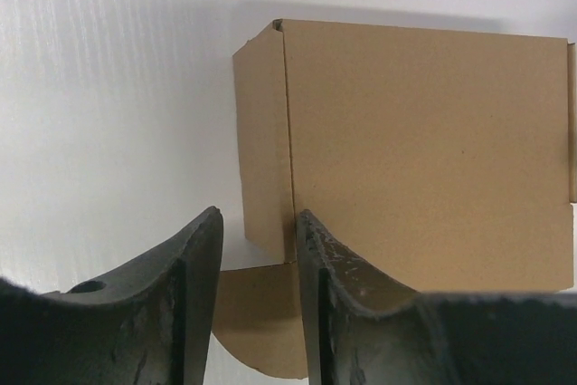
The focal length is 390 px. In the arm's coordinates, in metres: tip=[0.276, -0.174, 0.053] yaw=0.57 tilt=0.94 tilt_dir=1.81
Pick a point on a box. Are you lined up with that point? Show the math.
Box: pixel (406, 124)
Where the gripper would land, going straight down: (223, 203)
Gap right in the picture ≈ 0.064 m
Gap up in the picture ≈ 0.037 m
Picture right, in the arm's axes = (cos(yaw), sin(yaw)) = (cos(0.57), sin(0.57)) = (0.842, 0.540)
Picture up, in the arm's axes = (-sin(yaw), cos(yaw)) = (-0.540, 0.842)
Move = gap right * picture right + gap up * picture up = 0.064 * (0.842, 0.540) + 0.037 * (-0.540, 0.842) = (0.034, 0.066) m
Target = tip + move = (0.276, -0.174) + (0.034, 0.066) = (0.310, -0.108) m
Length of the move = sqrt(0.034^2 + 0.066^2) = 0.074 m
Lined up (within 0.02 m)? 0.074 >= 0.02, so no
